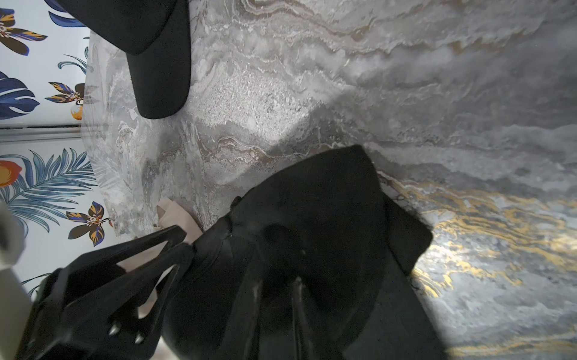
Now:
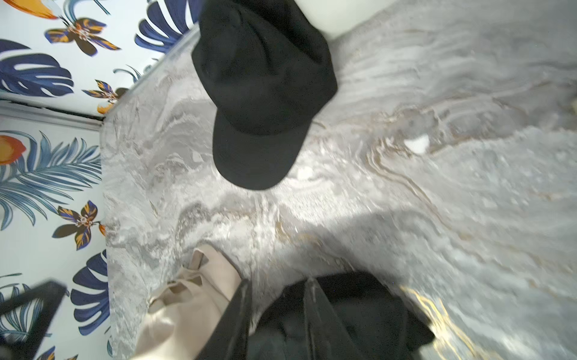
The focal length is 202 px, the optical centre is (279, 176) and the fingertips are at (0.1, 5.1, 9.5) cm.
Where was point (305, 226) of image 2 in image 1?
[218, 131]
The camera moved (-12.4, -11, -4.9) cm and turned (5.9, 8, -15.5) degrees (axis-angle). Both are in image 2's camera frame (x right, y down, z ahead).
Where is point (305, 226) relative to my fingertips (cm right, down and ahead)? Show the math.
In image 1: (218, 131)
Lens distortion: small
With the camera's turn undone = (218, 131) rotated by (-5.9, -8, 15.5) degrees = (200, 132)
Shift in x = 200 - 305 = -105 px
Pixels from centre = 200 - 279 = -79 px
Depth = (focal length · move right - pixels from centre · move ahead) / shift = (202 · (-12.4) - (-79) · (-4.9)) / (-105) = (-2504.8 - 387.1) / (-105) = -2891.9 / (-105) = 27.5 cm
Right of the camera ≈ 3.5 cm
Down from the camera ≈ 6.5 cm
From the fingertips = (right, down, depth) - fingertips = (3.5, 6.5, 27.5) - (0.1, 5.1, 9.5) = (3.4, 1.4, 18.0) cm
Between the fingers? no
